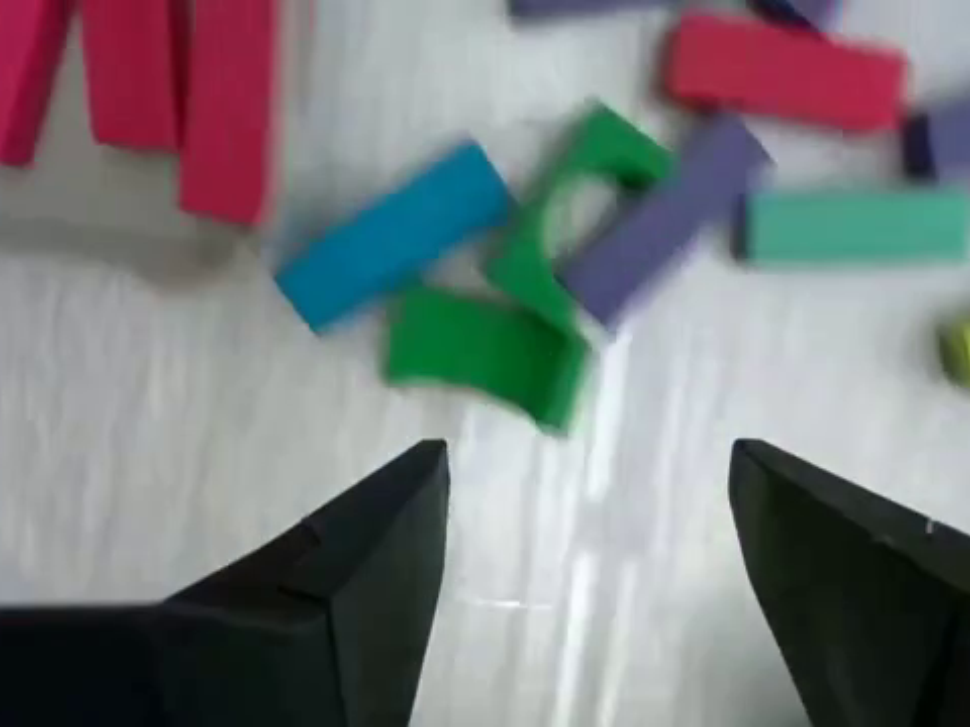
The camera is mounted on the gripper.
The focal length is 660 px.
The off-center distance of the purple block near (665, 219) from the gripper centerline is 0.036 m to the right.
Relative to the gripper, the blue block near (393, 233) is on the left.
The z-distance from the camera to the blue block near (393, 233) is 0.203 m.
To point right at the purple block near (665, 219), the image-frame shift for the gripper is up.
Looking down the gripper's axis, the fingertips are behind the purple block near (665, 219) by 0.117 m.
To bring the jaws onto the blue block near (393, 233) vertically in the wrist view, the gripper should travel 0.022 m up.
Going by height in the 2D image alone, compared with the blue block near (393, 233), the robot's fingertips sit lower.
